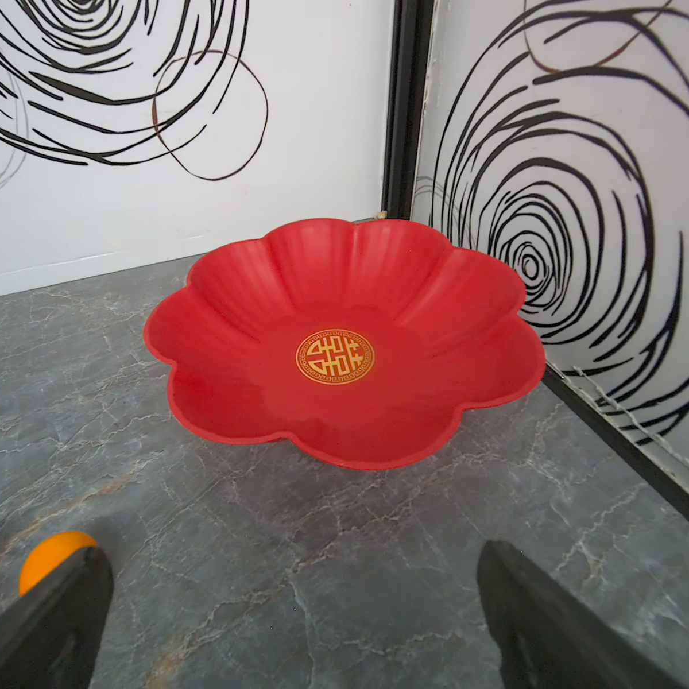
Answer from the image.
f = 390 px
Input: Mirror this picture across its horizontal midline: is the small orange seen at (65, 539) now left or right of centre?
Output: left
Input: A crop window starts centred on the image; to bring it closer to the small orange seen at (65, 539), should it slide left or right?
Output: left
